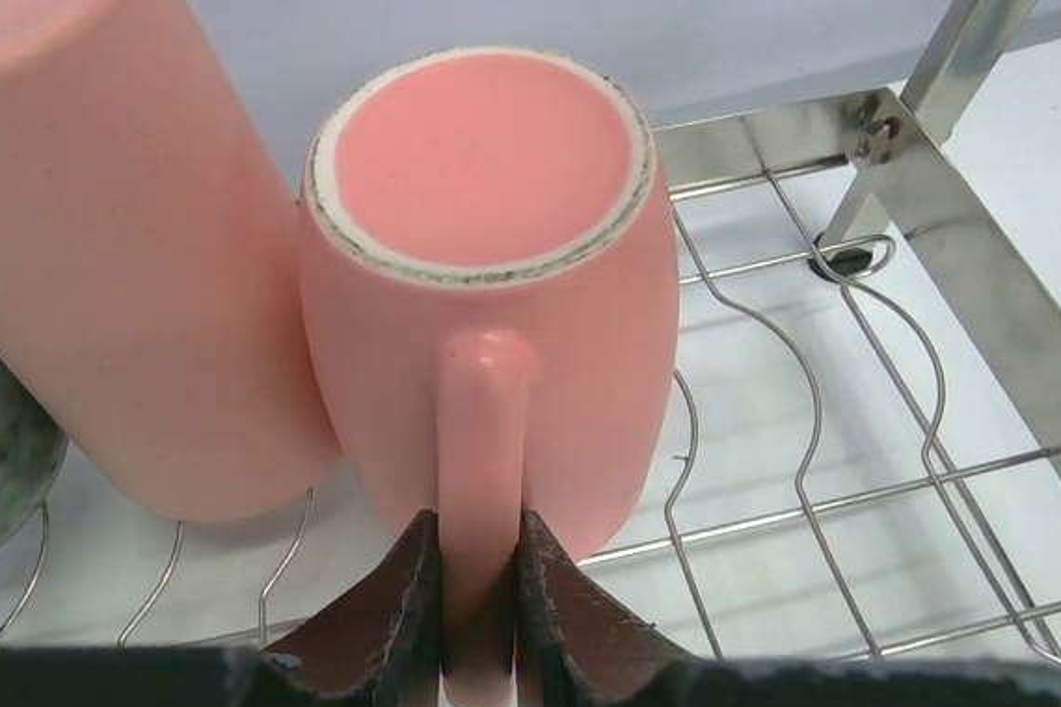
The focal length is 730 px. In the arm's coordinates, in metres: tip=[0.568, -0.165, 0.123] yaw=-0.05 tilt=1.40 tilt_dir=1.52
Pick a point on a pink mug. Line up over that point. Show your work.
Pink mug: at (484, 266)
Where the gripper would land: (485, 527)
Gap right in the image ≈ 0.002 m
Gap up in the image ≈ 0.021 m
Image right, in the arm's axes = (cos(yaw), sin(yaw)) = (cos(-0.05), sin(-0.05)) = (0.999, -0.050)
Image up, in the arm's axes = (-sin(yaw), cos(yaw)) = (0.050, 0.999)
Move = gap right × image right + gap up × image up = 0.002 × (0.999, -0.050) + 0.021 × (0.050, 0.999) = (0.003, 0.021) m
New position = tip + move = (0.568, -0.165) + (0.003, 0.021) = (0.571, -0.144) m
Length of the move = √(0.003² + 0.021²) = 0.021 m
Lined up before the move (within 0.02 m)? 0.021 ≥ 0.02, so no
